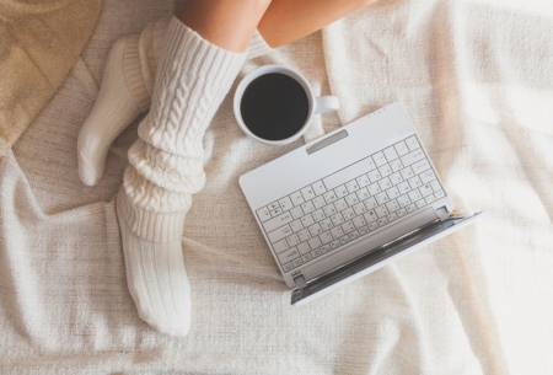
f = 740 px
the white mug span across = 0.096 meters.
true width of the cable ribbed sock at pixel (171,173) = 0.091 meters.
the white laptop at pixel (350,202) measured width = 0.233 meters.
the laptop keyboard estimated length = 0.230 meters.
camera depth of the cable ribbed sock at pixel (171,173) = 0.896 meters.
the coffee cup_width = 0.101 meters.
